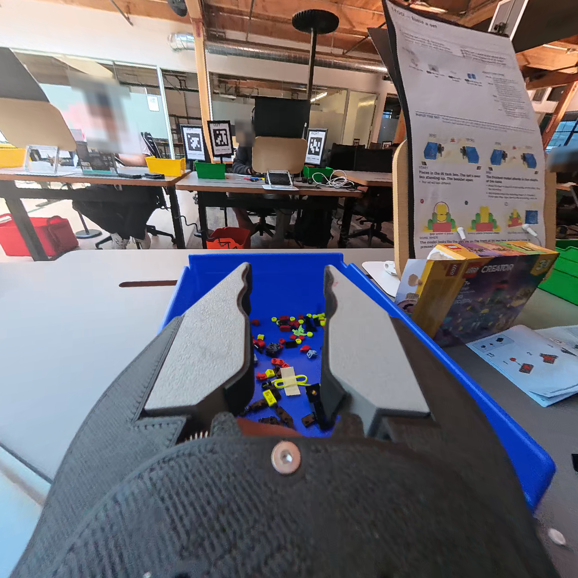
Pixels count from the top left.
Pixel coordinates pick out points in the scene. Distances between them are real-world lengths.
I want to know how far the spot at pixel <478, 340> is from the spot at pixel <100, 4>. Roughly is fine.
About 753 cm

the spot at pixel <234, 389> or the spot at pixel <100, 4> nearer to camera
The spot at pixel <234, 389>

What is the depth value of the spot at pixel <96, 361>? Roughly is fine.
About 28 cm

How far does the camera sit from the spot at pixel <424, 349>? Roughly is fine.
About 8 cm

